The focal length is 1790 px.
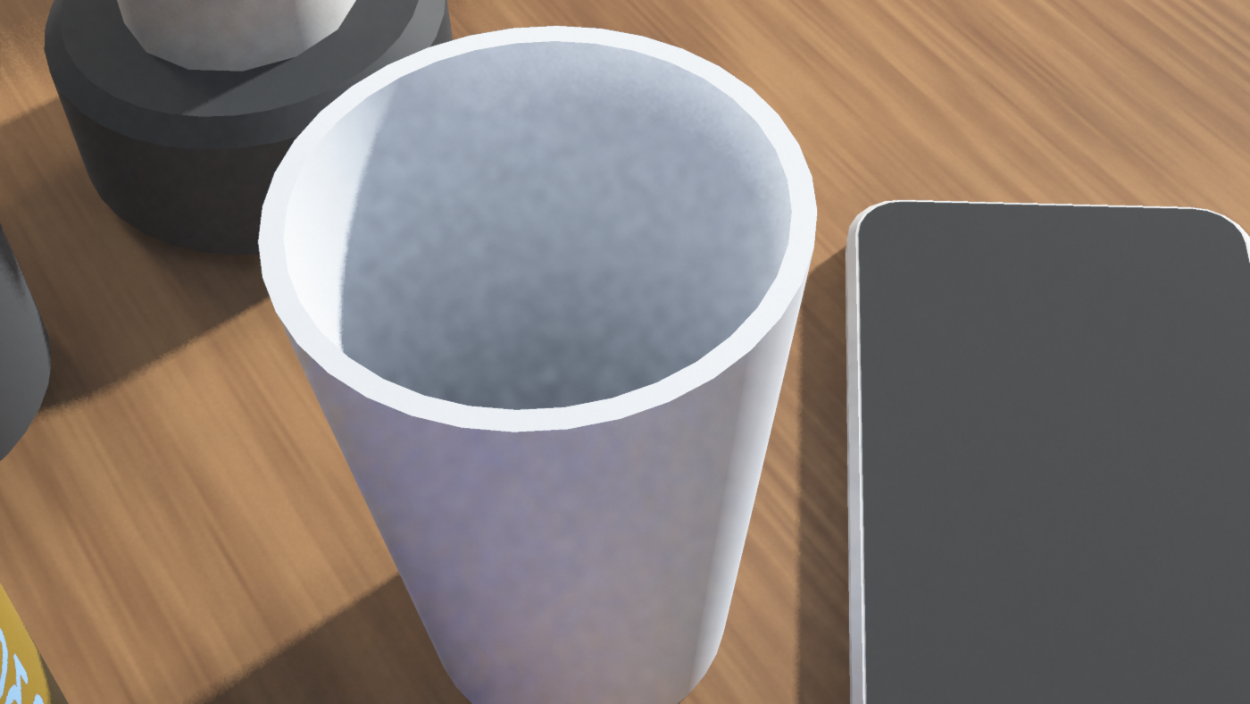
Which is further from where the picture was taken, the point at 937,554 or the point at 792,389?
the point at 792,389

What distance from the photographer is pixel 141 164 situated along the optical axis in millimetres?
319

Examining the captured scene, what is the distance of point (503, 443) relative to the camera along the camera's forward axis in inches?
7.77

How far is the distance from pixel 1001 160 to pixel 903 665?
119 millimetres

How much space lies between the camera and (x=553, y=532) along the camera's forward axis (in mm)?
215

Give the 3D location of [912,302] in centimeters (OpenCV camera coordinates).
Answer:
(5.0, -0.9, 31.4)

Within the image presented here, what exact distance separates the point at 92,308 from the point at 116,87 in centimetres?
4.2

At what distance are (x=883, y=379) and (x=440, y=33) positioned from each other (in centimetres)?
10.4

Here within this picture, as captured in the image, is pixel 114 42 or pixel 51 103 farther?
pixel 51 103

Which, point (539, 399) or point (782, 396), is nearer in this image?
point (539, 399)

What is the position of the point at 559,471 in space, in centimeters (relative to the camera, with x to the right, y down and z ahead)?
(-0.7, 1.3, 20.3)

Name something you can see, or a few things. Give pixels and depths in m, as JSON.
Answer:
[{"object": "cup", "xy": [550, 293], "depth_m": 0.266}]

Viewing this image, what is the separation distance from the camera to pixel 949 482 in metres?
0.289

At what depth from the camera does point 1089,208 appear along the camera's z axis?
1.071 ft

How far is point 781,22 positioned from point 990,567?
14.2cm

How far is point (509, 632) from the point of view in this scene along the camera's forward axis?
0.790ft

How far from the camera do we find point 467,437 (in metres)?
0.197

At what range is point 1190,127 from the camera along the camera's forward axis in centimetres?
35.1
